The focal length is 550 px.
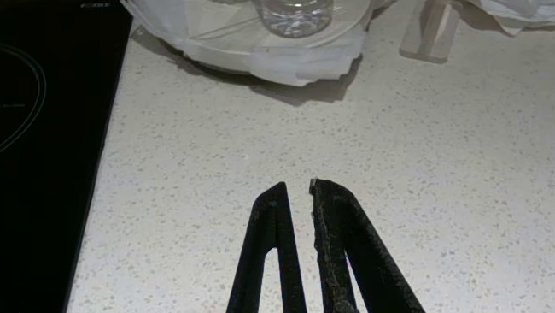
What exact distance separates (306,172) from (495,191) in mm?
137

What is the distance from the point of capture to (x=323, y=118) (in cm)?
45.0

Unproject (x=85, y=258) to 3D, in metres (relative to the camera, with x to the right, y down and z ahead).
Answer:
(-0.128, 0.068, 0.359)

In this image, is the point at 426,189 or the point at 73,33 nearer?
the point at 426,189

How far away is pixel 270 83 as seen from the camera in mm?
483

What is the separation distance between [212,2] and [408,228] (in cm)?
28.0

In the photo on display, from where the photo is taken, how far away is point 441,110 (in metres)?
0.455

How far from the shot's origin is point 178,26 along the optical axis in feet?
1.602

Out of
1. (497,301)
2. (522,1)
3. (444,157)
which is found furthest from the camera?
(522,1)

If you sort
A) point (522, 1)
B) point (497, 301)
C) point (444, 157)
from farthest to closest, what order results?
point (522, 1), point (444, 157), point (497, 301)

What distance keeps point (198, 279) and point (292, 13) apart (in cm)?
23.7

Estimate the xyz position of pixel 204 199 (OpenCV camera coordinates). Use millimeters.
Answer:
(-53, 31, 392)

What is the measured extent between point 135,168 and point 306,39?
0.596ft

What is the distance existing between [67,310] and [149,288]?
52 millimetres

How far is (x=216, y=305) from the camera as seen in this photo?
331 mm

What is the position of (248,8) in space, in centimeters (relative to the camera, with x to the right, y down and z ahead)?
(-2.6, -13.2, 51.2)

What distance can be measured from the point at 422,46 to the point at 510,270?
0.767 feet

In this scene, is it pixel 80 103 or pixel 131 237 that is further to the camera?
pixel 80 103

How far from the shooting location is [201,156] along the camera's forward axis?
42.3 centimetres

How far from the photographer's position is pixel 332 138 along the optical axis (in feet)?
1.425

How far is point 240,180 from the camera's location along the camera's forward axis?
0.405m

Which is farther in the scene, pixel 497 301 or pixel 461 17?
pixel 461 17

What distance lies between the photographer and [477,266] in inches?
13.89
